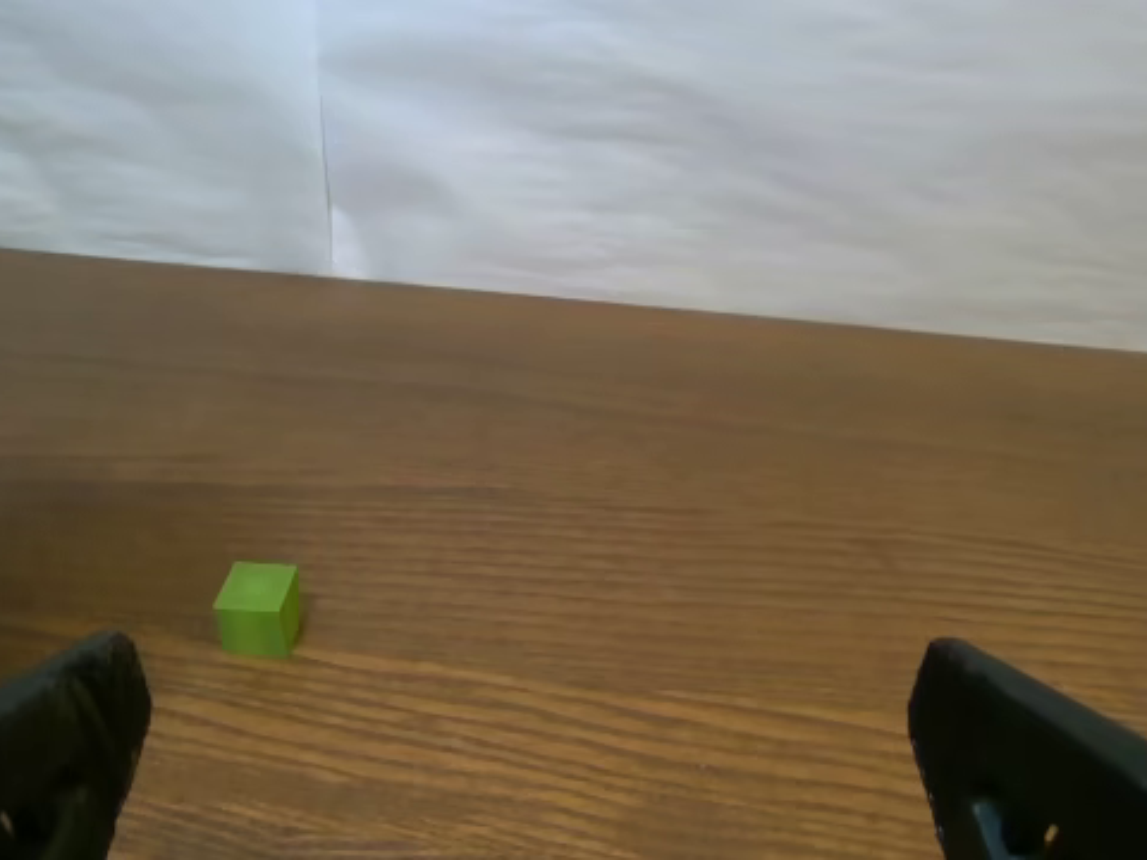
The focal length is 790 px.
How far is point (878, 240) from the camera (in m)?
0.591
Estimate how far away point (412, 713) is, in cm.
29.4
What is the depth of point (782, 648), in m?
0.331
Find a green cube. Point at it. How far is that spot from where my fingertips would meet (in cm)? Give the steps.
Where the fingertips would meet: at (526, 678), depth ≈ 9.9 cm
Green cube: at (259, 593), depth ≈ 31.3 cm
Ahead = object depth - fingertip depth = 31.3 - 9.9 = 21.4 cm
Right of the fingertips ≈ -10.6 cm
Down from the fingertips ≈ 3.2 cm
Straight-line distance = √(ahead² + right² + down²) = √(21.4² + (-10.6)² + 3.2²) = 24.1 cm
